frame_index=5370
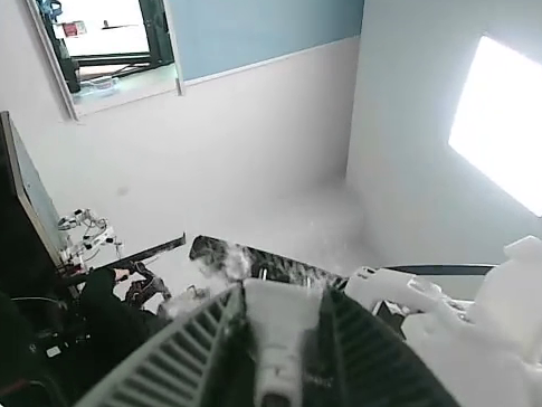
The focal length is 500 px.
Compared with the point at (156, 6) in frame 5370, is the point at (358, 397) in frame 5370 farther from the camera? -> No
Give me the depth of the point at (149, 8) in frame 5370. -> About 7.3 ft
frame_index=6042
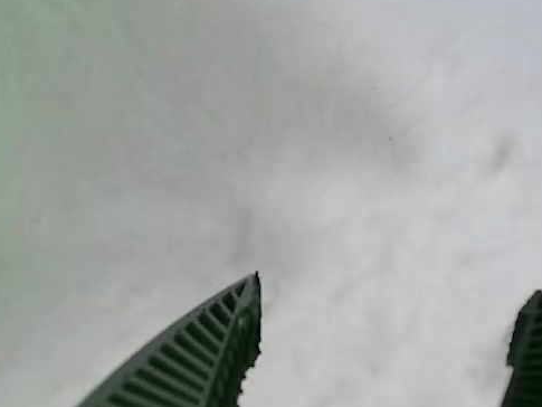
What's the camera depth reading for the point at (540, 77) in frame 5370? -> About 5.4 ft
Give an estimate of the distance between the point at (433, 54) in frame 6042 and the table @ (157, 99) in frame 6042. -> About 0.3 ft
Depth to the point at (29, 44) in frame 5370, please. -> About 6.8 ft
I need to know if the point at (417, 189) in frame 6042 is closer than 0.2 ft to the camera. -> No
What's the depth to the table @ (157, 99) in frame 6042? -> About 0.5 ft
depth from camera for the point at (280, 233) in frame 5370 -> About 11.5 ft
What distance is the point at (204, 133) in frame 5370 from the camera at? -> About 9.0 ft
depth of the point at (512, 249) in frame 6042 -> About 0.5 ft
